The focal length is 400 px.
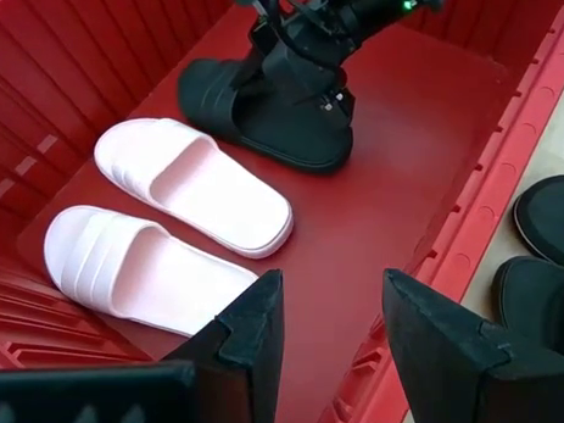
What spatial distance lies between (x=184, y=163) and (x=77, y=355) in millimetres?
215

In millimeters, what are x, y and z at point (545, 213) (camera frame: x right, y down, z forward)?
(260, 2, 377)

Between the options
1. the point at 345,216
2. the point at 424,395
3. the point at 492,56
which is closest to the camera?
the point at 424,395

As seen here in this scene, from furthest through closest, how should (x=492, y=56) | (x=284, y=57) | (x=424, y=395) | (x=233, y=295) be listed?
(x=492, y=56), (x=233, y=295), (x=284, y=57), (x=424, y=395)

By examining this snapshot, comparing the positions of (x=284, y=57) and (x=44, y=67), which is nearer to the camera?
(x=284, y=57)

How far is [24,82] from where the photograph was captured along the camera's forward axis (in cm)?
38.3

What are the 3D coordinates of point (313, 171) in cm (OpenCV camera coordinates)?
(3.5, -4.4, 43.4)

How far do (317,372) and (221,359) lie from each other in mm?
338

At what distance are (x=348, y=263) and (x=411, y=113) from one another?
0.20 metres

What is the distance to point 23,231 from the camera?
460 mm

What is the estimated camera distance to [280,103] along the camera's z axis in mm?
465

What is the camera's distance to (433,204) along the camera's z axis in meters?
0.42

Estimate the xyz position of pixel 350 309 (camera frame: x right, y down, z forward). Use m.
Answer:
(0.068, 0.097, 0.389)

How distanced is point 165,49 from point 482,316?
482 mm

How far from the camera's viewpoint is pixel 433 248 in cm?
21.4

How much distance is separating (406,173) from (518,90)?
194mm

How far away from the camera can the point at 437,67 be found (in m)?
0.49

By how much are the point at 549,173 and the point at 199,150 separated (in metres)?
0.39

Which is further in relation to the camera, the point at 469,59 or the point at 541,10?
the point at 469,59

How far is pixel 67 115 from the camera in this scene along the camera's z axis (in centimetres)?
43.8

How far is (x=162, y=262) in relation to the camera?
0.40 meters

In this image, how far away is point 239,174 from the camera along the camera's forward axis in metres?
0.43

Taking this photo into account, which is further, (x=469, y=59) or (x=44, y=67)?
(x=469, y=59)
